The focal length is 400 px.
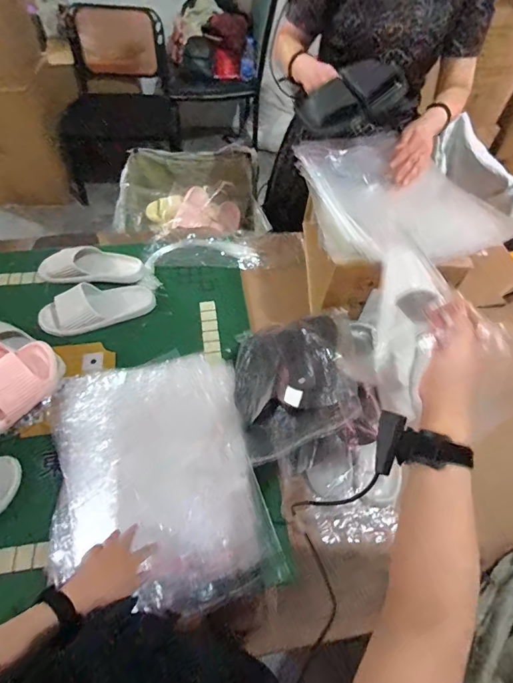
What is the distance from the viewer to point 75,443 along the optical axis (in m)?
0.736

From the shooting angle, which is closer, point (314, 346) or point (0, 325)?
point (314, 346)

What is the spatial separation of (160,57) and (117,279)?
1383mm

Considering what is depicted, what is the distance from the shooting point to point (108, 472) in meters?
0.722

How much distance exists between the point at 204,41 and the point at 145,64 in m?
0.330

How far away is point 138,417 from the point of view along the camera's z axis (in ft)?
2.565

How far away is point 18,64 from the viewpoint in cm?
170.8

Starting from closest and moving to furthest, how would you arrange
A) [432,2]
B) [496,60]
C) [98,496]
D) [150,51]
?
1. [98,496]
2. [432,2]
3. [496,60]
4. [150,51]

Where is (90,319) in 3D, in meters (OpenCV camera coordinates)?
(-0.384, -0.052, 0.922)

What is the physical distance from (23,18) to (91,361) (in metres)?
1.619

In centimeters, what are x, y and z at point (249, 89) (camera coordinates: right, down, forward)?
(-3.6, -128.1, 202.6)

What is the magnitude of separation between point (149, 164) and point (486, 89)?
1342 millimetres

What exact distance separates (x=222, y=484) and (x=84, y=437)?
273 mm

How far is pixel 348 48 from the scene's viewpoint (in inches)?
35.89

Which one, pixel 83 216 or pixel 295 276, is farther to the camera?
pixel 83 216

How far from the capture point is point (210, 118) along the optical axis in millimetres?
2101

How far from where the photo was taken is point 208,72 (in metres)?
1.894

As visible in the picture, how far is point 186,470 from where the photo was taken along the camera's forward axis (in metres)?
0.733

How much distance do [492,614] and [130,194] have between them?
1336mm

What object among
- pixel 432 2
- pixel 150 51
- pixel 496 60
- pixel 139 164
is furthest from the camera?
pixel 150 51

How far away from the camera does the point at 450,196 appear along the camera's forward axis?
2.690ft

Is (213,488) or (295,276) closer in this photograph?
(213,488)

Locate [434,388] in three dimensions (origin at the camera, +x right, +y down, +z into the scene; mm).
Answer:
(194, 51, 435)
